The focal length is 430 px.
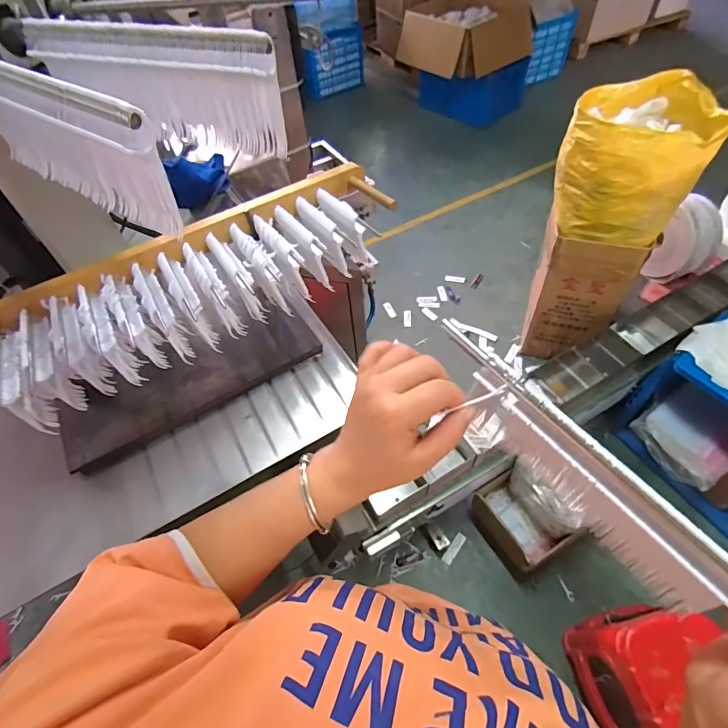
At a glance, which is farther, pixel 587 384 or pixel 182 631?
pixel 587 384

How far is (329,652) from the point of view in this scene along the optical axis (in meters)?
0.251

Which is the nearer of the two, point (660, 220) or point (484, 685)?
point (484, 685)

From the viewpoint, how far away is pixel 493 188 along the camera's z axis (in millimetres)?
2434

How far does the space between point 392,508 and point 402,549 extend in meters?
0.343

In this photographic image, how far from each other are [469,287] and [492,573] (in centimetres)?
119.7

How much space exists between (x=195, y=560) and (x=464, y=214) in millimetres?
2270

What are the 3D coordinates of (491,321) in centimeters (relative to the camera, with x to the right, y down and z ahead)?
(54.5, -18.0, 184.8)

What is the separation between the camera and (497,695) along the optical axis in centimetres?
24.8

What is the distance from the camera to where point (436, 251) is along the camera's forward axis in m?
2.080

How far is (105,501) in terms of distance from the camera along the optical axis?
42.8 centimetres

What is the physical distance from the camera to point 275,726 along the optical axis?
0.204m

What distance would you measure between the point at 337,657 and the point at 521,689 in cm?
11.6

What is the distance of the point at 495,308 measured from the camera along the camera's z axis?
6.194 feet

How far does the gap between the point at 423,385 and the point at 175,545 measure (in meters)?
0.229

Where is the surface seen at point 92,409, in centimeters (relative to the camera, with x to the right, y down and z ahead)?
(-29.2, 4.9, 45.6)

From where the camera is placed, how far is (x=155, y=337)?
0.457 meters

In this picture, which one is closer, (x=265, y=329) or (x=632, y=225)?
(x=265, y=329)

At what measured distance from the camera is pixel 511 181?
2487 mm

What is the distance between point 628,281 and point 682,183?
296 millimetres

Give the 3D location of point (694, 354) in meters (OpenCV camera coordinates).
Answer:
(0.915, -0.027, 1.201)

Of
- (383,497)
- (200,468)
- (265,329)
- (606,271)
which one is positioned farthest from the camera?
(606,271)

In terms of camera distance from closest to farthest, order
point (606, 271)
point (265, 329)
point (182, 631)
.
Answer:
1. point (182, 631)
2. point (265, 329)
3. point (606, 271)
